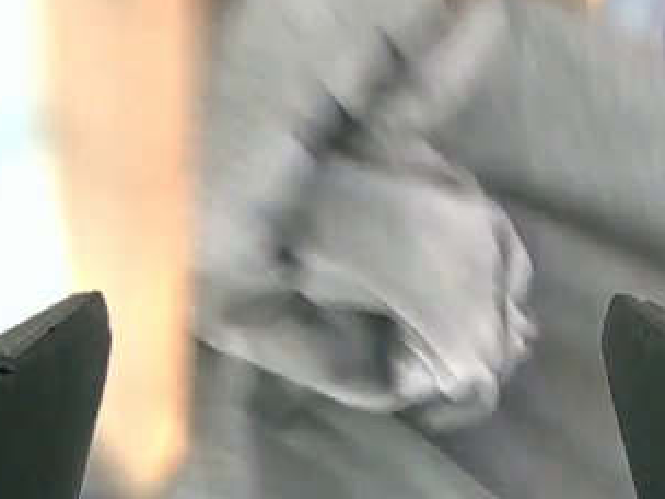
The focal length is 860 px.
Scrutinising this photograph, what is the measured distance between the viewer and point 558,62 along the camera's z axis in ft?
1.258

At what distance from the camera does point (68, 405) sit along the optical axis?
132 mm

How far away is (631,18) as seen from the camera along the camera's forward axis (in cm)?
54.6

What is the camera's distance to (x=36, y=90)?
0.844 feet

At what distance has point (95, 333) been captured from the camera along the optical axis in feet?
0.472

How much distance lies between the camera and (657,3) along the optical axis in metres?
0.557

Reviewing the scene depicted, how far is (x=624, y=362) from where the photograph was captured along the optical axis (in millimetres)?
137
